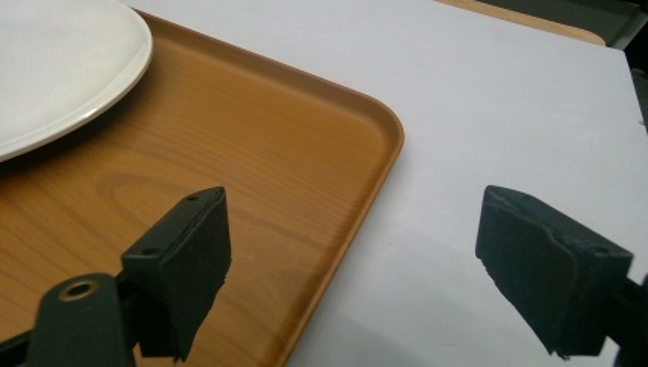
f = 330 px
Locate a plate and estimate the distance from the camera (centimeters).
(x=61, y=61), 20.8 cm

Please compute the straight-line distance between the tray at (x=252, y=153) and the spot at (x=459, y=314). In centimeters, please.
12.5 cm.

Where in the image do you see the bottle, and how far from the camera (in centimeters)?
No bottle in view, so I can't say.

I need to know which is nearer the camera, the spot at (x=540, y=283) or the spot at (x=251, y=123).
The spot at (x=540, y=283).

